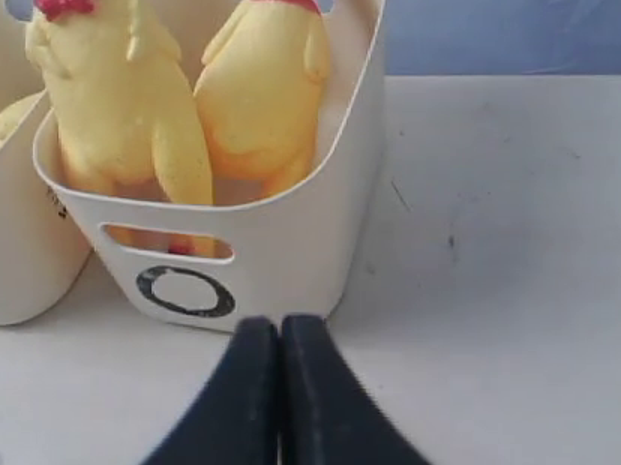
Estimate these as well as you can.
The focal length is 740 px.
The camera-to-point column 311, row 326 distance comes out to 11.3 cm.
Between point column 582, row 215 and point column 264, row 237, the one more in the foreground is point column 264, row 237.
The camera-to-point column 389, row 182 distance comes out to 54.7 cm.
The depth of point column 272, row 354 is 10.2 cm.
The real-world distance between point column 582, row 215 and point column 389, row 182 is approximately 13.3 cm.
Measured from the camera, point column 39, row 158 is 40.3 cm away.
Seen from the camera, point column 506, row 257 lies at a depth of 49.0 cm.
